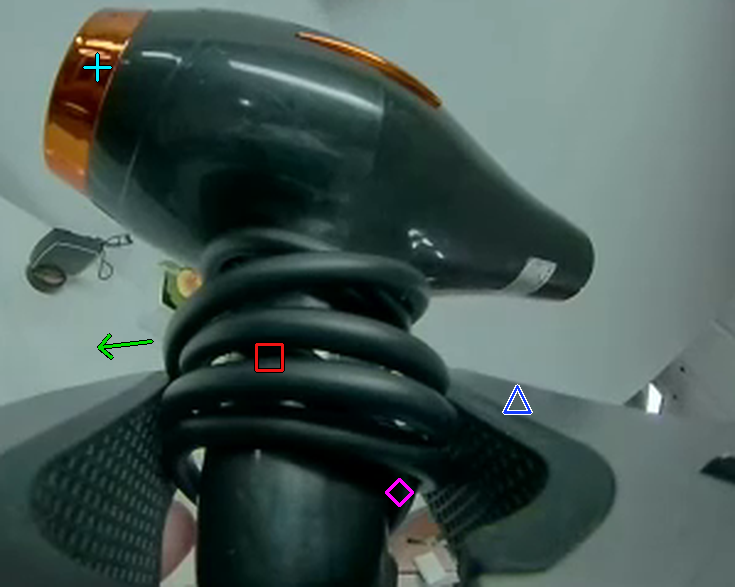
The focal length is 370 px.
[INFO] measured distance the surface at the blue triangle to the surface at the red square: 4.9 cm
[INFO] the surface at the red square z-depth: 6.9 cm
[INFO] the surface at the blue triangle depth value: 7.6 cm
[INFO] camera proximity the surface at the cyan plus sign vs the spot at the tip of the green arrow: The surface at the cyan plus sign
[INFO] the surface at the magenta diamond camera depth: 8.2 cm
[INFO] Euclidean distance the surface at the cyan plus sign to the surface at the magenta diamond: 11.6 cm
